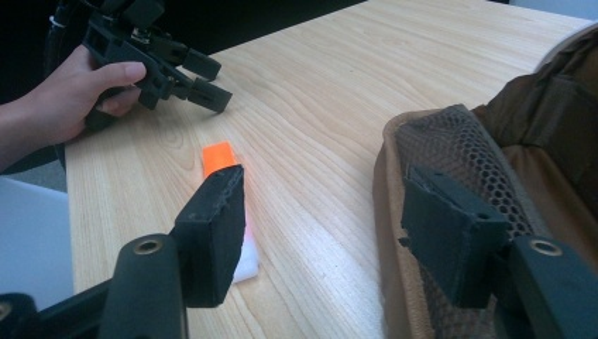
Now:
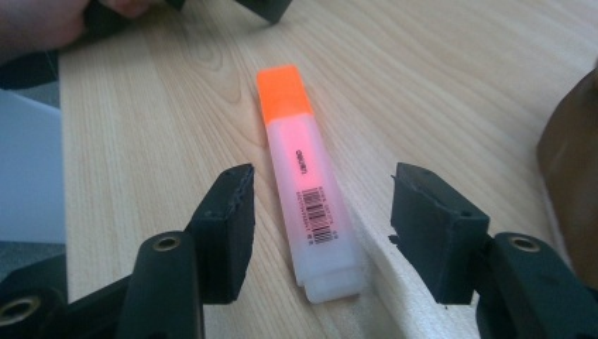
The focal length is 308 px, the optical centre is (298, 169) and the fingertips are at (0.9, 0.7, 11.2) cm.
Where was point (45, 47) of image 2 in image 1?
[56, 142]
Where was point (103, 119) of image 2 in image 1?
[98, 188]
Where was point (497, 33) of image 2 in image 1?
[367, 107]
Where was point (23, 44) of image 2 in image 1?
[41, 141]
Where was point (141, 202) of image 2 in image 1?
[124, 240]
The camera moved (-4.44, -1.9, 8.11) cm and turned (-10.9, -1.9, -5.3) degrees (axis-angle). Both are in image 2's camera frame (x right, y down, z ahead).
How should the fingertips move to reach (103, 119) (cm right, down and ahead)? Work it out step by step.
Match in image 1: (98, 188)
Lens distortion: small
Corrected for the turn = (98, 188) rotated by (10.9, 1.9, 5.3) degrees = (112, 111)
Disparity in x = 112 - 103 = 9 px, too small to triangulate
Depth by eye ~ 18.2 cm
Right of the camera = (x - centre x) * depth / focal length = (103 - 298) * 18.2 / 308 = -11.5 cm
Down from the camera = (y - centre y) * depth / focal length = (119 - 169) * 18.2 / 308 = -3.0 cm
Offset = (right, down, depth) - fingertips = (-11.5, -3.0, 18.2) - (0.9, 0.7, 11.2) = (-12.4, -3.7, 7.0) cm
Between the fingers? no
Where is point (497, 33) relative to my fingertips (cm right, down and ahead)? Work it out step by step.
Match in image 1: (367, 107)
Lens distortion: small
Corrected for the turn = (367, 107) rotated by (10.9, 1.9, 5.3) degrees = (391, 50)
Disparity in x = 391 - 497 = -106 px
Pixels from centre = 391 - 298 = 93 px
Depth = (focal length * move right - pixels from centre * move ahead) / disparity = (308 * (-4.44) - 93 * 8.11) / (-106) = (-1367.52 - 754.23) / (-106) = -2121.75 / (-106) = 20.0 cm
Right of the camera ~ 13.1 cm
Down from the camera ~ -8.9 cm
Offset = (right, down, depth) - fingertips = (13.1, -8.9, 20.0) - (0.9, 0.7, 11.2) = (12.2, -9.6, 8.8) cm
Between the fingers? no
